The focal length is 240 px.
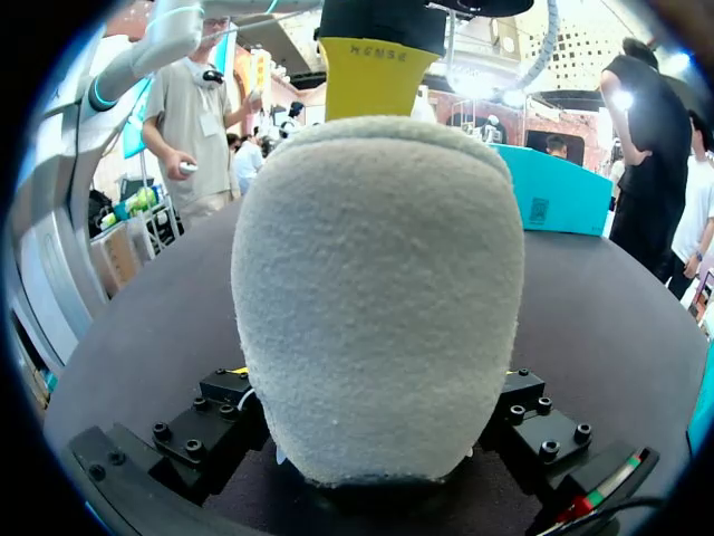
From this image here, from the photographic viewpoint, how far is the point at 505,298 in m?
0.05

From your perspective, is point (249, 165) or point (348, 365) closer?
point (348, 365)

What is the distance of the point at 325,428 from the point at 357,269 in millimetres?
39

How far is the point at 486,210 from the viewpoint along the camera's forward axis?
0.04m

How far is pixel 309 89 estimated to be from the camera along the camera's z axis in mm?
4534

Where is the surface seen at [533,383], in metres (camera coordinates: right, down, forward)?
(0.056, 0.038, 0.062)

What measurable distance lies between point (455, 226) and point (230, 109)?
114.6 cm

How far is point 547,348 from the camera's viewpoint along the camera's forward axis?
134 mm

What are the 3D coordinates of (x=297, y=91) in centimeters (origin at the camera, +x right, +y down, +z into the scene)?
(-188.6, -456.2, 429.4)

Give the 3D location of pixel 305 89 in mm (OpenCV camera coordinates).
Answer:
(-1761, -4777, 4501)

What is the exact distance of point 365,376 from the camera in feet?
0.15

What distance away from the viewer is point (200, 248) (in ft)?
0.97

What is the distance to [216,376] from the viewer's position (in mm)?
68

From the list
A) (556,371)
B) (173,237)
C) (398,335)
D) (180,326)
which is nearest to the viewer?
(398,335)

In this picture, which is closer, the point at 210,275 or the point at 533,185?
the point at 210,275

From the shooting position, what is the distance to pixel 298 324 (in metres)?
0.04

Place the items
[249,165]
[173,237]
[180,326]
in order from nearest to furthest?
[180,326] → [173,237] → [249,165]

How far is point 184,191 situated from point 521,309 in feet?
3.14

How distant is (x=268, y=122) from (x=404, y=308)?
5047mm

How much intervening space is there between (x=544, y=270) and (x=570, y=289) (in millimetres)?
43

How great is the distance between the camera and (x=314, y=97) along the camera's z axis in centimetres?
466.2

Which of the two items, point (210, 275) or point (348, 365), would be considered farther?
point (210, 275)

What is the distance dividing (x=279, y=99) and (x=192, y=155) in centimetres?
489.3
